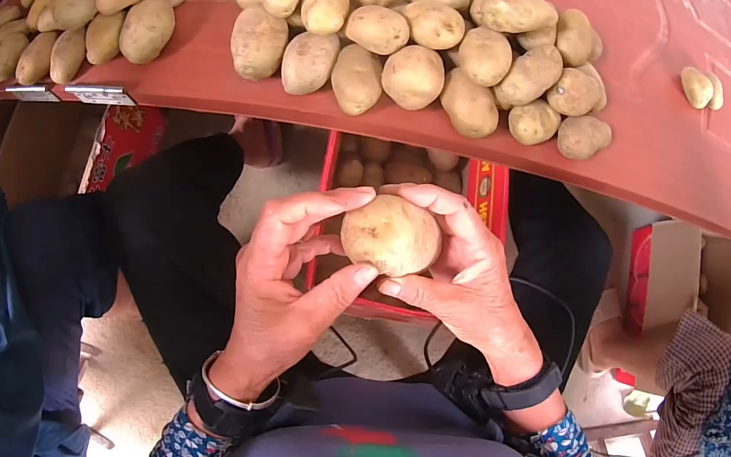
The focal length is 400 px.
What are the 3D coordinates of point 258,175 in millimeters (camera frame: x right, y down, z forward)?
(-219, -110, 788)

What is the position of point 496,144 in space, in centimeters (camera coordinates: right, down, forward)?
(14.4, -9.3, 41.3)

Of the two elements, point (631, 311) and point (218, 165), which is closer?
point (218, 165)

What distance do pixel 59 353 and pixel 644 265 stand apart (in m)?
1.11

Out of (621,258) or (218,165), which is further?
(621,258)

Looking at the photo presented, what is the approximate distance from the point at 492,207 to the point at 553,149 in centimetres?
18.9

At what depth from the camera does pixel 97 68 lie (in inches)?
15.73

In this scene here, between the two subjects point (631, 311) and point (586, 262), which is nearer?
point (586, 262)

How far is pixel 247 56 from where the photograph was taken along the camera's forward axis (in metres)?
0.37

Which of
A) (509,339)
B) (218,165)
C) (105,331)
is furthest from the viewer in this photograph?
(105,331)

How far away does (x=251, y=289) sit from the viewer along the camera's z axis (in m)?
0.22

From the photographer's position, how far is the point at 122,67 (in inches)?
15.90

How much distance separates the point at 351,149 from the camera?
2.434ft

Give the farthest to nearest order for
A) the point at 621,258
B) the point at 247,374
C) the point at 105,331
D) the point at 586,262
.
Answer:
the point at 621,258
the point at 105,331
the point at 586,262
the point at 247,374

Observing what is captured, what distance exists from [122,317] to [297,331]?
2.501ft

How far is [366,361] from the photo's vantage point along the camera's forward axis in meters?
0.77

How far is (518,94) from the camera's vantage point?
35.7cm

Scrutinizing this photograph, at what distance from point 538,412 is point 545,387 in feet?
0.09

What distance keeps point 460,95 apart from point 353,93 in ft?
0.35

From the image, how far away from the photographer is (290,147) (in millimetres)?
798

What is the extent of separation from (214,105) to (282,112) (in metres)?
0.08

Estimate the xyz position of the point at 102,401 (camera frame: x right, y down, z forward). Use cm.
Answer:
(-61.3, 40.0, 70.7)

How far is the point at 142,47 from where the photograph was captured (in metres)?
0.37
